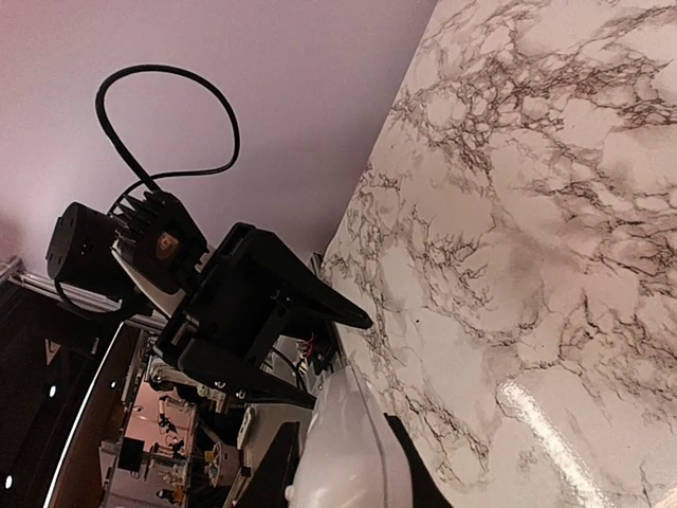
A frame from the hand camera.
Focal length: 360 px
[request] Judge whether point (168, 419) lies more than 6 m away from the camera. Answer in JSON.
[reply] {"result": false}
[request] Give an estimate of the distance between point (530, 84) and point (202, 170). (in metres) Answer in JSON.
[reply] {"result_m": 0.60}
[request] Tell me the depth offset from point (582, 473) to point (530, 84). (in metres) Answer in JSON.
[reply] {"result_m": 0.14}
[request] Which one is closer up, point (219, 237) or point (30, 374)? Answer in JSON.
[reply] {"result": "point (219, 237)"}
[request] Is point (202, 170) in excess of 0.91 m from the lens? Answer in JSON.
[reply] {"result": false}
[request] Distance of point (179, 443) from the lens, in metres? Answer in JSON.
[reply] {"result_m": 3.23}
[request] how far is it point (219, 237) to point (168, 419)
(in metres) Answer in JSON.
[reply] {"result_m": 3.57}
